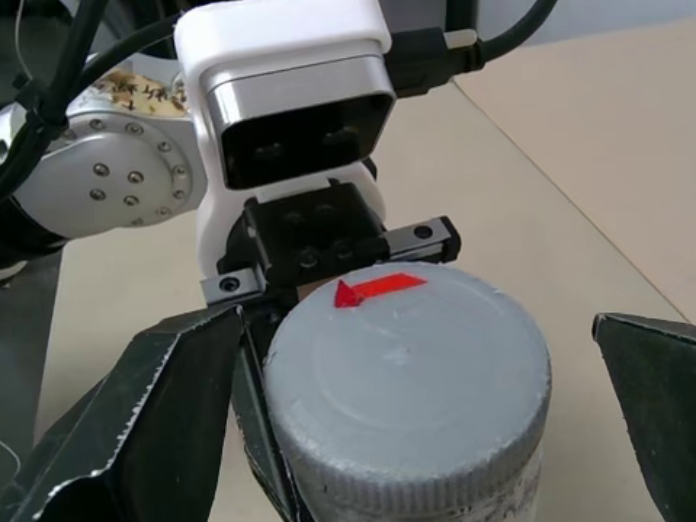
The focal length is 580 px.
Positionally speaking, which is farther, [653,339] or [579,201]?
[579,201]

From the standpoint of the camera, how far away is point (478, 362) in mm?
90

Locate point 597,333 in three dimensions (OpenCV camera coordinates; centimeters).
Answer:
(4.3, 1.3, 9.7)

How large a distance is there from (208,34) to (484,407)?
0.093 meters

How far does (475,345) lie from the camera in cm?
9.3

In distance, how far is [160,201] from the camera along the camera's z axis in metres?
0.238

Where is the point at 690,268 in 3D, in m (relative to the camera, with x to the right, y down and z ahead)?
(0.227, 0.005, 0.368)

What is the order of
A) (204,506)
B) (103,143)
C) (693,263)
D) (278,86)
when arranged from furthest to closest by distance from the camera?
(693,263), (103,143), (278,86), (204,506)

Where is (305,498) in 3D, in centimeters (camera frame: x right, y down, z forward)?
(-0.7, 3.8, 9.1)

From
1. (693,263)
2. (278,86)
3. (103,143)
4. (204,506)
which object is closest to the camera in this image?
(204,506)

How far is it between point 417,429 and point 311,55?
0.083m

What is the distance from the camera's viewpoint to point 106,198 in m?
0.232

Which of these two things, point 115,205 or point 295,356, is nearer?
point 295,356

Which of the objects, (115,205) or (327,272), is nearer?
(327,272)

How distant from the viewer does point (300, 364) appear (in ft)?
0.308

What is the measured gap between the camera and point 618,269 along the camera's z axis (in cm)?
37.2

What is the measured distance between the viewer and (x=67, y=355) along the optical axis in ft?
1.117

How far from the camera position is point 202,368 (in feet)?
0.267

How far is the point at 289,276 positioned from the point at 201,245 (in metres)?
0.046

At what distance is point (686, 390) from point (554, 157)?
1.437 feet

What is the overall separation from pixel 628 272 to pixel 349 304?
324 millimetres

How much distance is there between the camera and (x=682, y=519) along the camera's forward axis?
0.076 metres

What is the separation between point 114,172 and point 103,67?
5.2 cm
